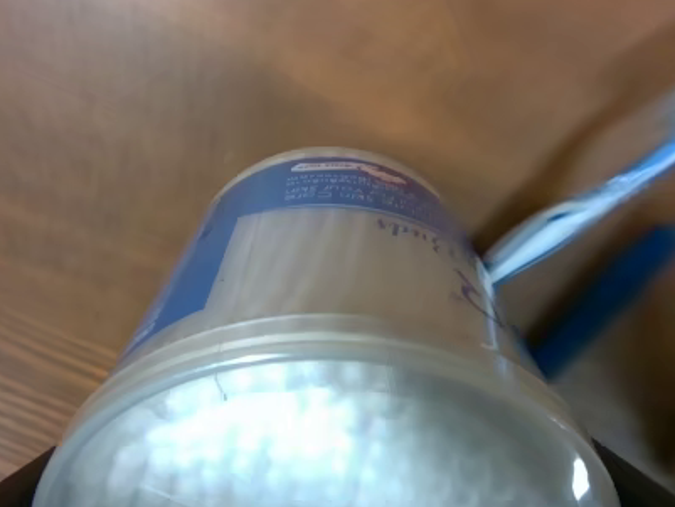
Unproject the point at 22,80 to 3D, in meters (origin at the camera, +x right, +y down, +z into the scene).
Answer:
(-0.099, -0.055, 0.172)

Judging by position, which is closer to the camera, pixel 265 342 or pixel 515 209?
pixel 265 342

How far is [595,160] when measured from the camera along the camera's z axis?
0.187 metres

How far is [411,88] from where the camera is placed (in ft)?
0.579

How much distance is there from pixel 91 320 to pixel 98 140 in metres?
0.070

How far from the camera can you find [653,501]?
0.220ft

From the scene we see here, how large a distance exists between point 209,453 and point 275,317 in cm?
2.0

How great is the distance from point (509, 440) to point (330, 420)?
0.023 metres

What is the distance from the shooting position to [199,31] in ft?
0.551

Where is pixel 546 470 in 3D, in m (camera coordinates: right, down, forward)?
(0.028, 0.029, 0.072)

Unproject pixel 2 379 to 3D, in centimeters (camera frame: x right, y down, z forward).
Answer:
(-13.4, 5.1, 21.5)

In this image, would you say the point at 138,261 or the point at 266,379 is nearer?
the point at 266,379

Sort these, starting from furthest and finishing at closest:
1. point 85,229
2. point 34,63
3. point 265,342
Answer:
point 85,229 → point 34,63 → point 265,342

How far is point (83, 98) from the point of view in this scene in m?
0.174

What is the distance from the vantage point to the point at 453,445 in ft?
0.230

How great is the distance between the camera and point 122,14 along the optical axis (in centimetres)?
16.5

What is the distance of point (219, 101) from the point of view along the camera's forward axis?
0.578 feet

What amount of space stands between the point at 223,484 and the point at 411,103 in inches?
5.47

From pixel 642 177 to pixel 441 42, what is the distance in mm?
75

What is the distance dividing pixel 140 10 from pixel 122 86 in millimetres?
24

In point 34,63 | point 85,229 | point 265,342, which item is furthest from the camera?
point 85,229

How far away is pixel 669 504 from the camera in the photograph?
0.066 metres

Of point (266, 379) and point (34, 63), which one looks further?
point (34, 63)
